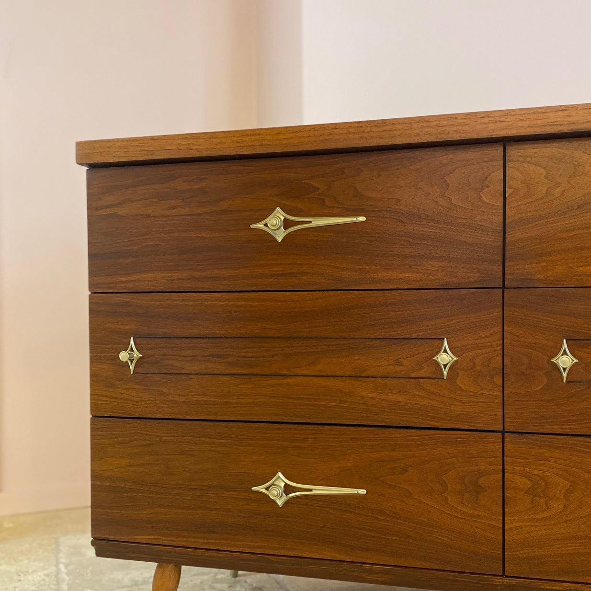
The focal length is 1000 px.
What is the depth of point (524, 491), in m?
1.411
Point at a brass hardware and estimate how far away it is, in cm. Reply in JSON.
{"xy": [304, 221], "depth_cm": 147.6}
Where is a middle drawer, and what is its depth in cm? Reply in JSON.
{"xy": [301, 356], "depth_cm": 148.7}
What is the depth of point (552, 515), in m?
1.405
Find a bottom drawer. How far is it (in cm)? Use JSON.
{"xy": [313, 462], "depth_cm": 148.9}
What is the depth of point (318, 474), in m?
1.486
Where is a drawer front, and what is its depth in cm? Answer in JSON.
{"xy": [308, 230], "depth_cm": 147.9}
